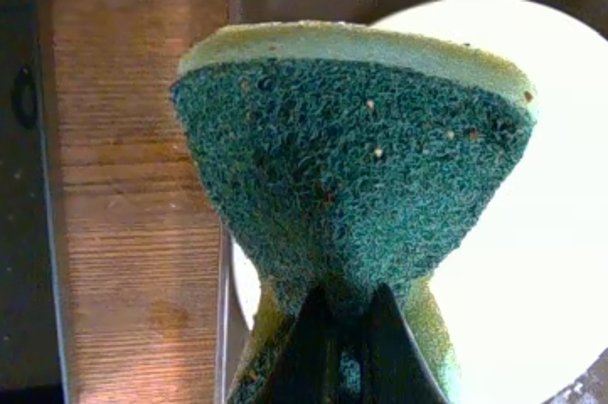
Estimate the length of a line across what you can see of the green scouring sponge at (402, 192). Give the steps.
Actual size ≈ 4.6 cm
Edge pixels: (226, 222), (508, 174)
Size in the image = √((508 − 226)² + (222 − 174)²) = 286 px
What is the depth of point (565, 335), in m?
0.254
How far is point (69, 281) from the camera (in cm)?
20.8
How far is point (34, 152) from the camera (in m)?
0.196
